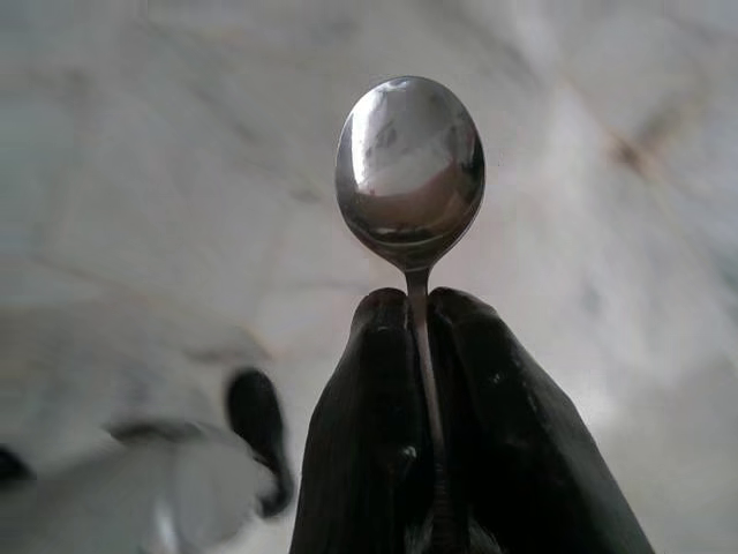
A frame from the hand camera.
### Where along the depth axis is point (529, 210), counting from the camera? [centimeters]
65.7 centimeters

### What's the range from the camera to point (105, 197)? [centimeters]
77.1 centimeters

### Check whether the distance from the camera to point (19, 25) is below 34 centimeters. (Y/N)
N

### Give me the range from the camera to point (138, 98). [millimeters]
787 millimeters

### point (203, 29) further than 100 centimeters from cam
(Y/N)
N

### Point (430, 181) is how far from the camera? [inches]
4.4 inches

